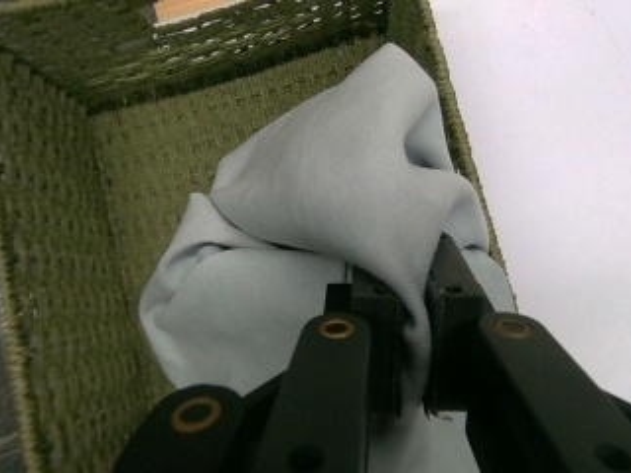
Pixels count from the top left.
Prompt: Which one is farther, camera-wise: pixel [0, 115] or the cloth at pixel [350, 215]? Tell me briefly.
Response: That would be pixel [0, 115].

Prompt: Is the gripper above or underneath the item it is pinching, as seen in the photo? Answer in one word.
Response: Above

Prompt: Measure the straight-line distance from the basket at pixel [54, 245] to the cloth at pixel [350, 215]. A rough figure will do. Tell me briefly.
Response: approx 249mm

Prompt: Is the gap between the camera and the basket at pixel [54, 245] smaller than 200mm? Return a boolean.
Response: false

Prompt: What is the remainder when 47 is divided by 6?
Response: Five

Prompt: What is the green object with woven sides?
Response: A woven basket

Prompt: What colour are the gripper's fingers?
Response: The gripper's fingers are black.

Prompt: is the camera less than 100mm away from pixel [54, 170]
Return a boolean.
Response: false

